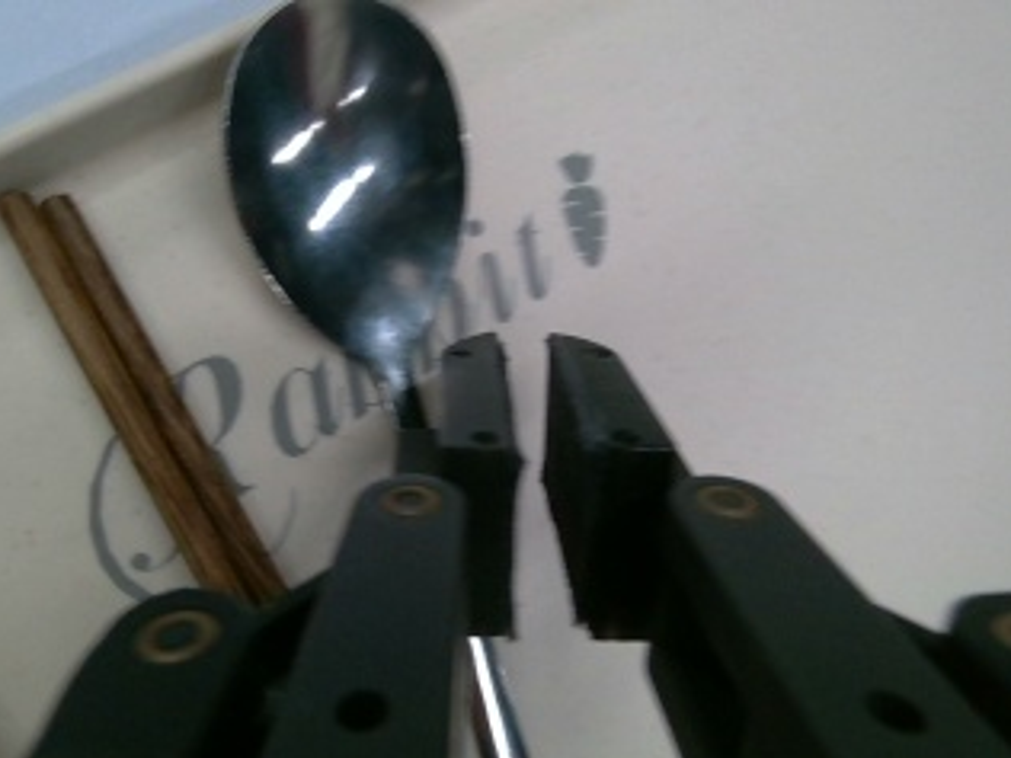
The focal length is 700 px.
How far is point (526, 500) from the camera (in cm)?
10.4
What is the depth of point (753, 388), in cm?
13.7
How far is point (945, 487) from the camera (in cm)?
15.3
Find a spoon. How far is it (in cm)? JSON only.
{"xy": [343, 145], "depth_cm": 9.9}
